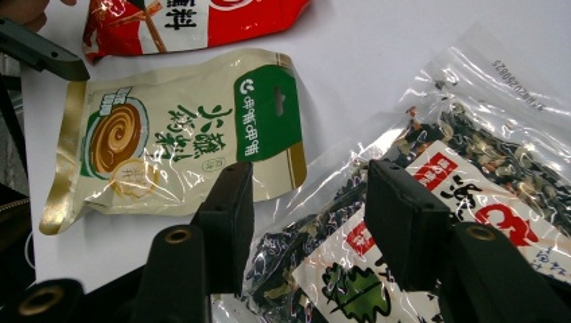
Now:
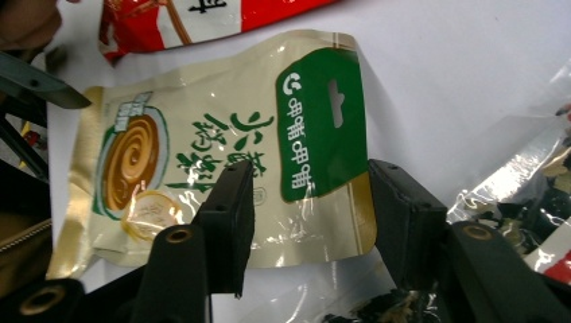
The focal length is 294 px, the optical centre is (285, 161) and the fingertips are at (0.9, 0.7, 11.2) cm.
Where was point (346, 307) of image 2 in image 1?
[280, 226]
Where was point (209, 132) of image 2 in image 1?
[181, 118]
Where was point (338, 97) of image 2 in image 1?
[281, 97]
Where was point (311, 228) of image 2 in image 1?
[257, 179]
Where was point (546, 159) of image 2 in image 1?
[397, 136]
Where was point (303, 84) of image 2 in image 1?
[255, 87]
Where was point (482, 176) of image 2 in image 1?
[364, 146]
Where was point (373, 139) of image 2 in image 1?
[303, 125]
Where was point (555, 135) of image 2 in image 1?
[403, 123]
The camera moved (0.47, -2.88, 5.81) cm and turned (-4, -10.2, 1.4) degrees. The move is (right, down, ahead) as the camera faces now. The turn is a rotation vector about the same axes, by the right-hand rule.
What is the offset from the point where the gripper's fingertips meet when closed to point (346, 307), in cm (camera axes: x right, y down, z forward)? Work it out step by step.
In image 1: (280, 226)
Lens distortion: small
Without the rotation = (280, 226) rotated by (4, 10.2, -1.4) degrees = (334, 205)
Parallax in y = 205 − 307 = -102 px
Pixels from centre = 205 − 161 = 44 px
Depth = (focal length × move down − pixels from centre × move ahead) ÷ parallax = (294 × (-2.88) − 44 × 5.81) ÷ (-102) = (-846.72 − 255.64) ÷ (-102) = -1102.36 ÷ (-102) = 10.8 cm
Right of the camera = (x − centre x) × depth ÷ focal length = (346 − 285) × 10.8 ÷ 294 = 2.2 cm
Down from the camera = (y − centre y) × depth ÷ focal length = (307 − 161) × 10.8 ÷ 294 = 5.4 cm
Offset = (right, down, depth) − fingertips = (2.2, 5.4, 10.8) − (0.9, 0.7, 11.2) = (1.3, 4.7, -0.4) cm
Between the fingers? no
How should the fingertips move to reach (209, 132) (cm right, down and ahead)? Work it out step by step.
In image 1: (181, 118)
Lens distortion: small
Without the rotation = (181, 118) rotated by (4, 10.2, -1.4) degrees = (235, 101)
Parallax in y = 101 − 132 = -31 px
Pixels from centre = 101 − 161 = -60 px
Depth = (focal length × move down − pixels from centre × move ahead) ÷ parallax = (294 × (-2.88) − (-60) × 5.81) ÷ (-31) = (-846.72 − (-348.6)) ÷ (-31) = -498.12 ÷ (-31) = 16.1 cm
Right of the camera = (x − centre x) × depth ÷ focal length = (209 − 285) × 16.1 ÷ 294 = -4.2 cm
Down from the camera = (y − centre y) × depth ÷ focal length = (132 − 161) × 16.1 ÷ 294 = -1.6 cm
Offset = (right, down, depth) − fingertips = (-4.2, -1.6, 16.1) − (0.9, 0.7, 11.2) = (-5.1, -2.3, 4.9) cm
Between the fingers? no
